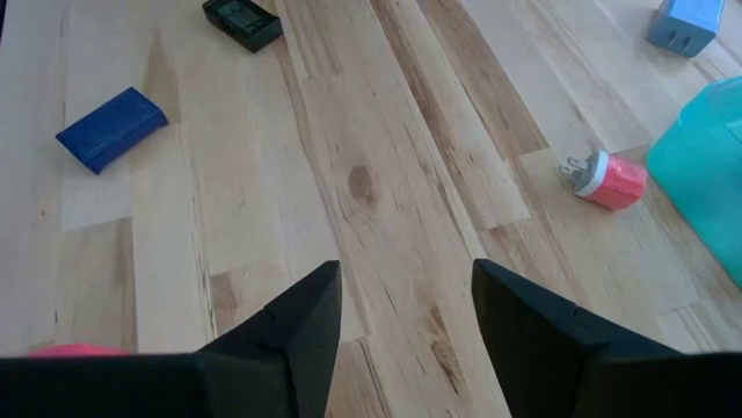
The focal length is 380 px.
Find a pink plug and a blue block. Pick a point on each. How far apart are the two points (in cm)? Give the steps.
Pink plug: pixel (604, 178), depth: about 25.2 cm
Blue block: pixel (113, 125), depth: about 26.3 cm
Gap in the image plane: about 34.3 cm
Depth gap = 26.3 - 25.2 = 1.1 cm
Straight-line distance = sqrt(gap in the image plane^2 + depth gap^2) = sqrt(34.3^2 + 1.1^2) = 34.3 cm
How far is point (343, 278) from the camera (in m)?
0.24
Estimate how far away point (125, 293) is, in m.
0.23
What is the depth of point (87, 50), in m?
0.31
